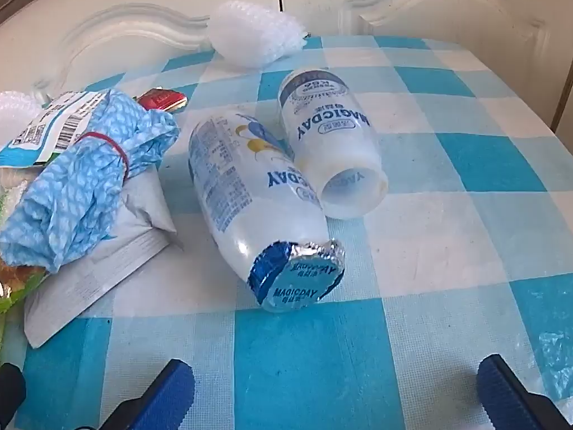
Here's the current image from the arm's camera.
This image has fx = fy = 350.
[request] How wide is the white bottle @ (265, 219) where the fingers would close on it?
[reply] The width of the white bottle @ (265, 219) is 3.6 centimetres.
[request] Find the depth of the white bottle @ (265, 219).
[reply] The estimated depth of the white bottle @ (265, 219) from the camera is 10.2 centimetres.
